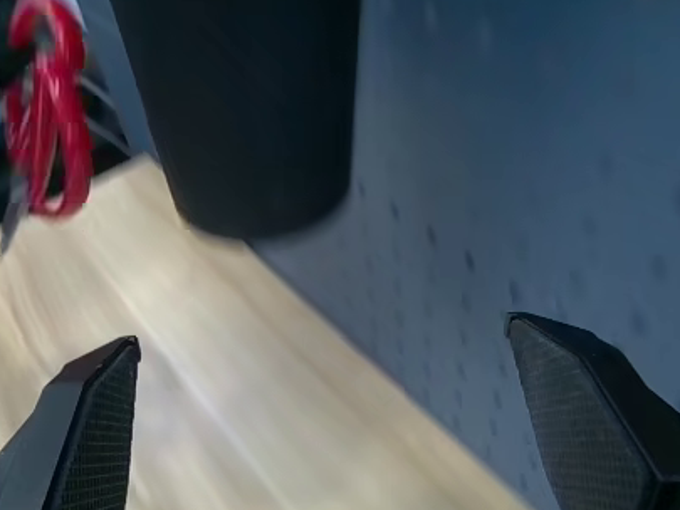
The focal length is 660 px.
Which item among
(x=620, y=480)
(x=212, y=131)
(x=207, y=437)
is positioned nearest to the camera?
(x=620, y=480)

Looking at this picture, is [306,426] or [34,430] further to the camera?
[306,426]

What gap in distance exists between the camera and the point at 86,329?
1.587 ft

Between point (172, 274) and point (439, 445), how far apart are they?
0.826ft

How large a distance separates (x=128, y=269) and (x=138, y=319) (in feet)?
0.193

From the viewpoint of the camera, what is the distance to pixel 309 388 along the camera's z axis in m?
0.433

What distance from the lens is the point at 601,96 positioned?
0.209 meters

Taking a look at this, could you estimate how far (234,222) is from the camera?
0.214 meters

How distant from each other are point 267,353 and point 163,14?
31.7 centimetres

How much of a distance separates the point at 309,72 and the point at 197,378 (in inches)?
12.02

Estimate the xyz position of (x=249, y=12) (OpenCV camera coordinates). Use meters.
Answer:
(-0.022, -0.059, 0.166)

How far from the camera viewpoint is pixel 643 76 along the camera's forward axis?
195 millimetres

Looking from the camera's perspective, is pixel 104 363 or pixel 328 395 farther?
pixel 328 395

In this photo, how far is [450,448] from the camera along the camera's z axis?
391 millimetres

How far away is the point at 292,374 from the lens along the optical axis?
443mm

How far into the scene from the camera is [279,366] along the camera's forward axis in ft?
1.470

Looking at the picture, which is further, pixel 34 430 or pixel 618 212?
pixel 618 212

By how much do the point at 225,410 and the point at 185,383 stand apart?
0.126ft

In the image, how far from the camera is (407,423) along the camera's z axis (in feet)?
1.336

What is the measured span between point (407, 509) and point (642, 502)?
12.01 inches

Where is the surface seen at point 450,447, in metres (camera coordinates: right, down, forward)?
(0.066, 0.115, 0.392)

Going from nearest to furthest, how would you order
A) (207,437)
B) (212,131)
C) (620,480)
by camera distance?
1. (620,480)
2. (212,131)
3. (207,437)

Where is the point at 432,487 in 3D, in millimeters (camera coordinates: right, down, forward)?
(53, 134, 375)
